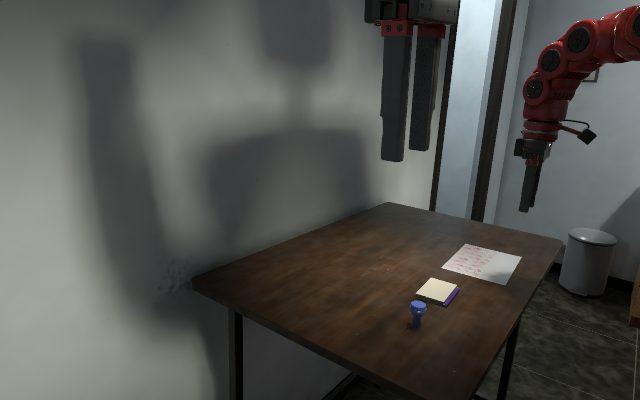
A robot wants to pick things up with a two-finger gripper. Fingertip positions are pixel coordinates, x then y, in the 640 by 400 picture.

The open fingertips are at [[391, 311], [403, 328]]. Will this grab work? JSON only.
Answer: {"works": false, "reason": "misses"}

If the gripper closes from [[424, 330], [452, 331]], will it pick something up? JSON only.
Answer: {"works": false, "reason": "misses"}

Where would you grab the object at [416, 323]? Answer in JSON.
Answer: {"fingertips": [[403, 316], [430, 321]]}

